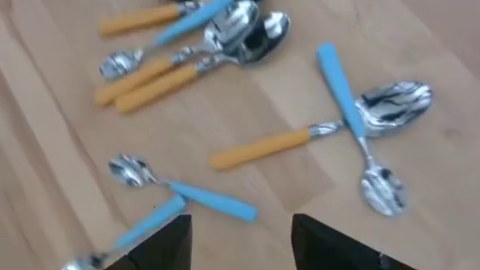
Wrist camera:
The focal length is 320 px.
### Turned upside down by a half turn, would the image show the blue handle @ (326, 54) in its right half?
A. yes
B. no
B

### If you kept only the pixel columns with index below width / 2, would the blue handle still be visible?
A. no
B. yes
A

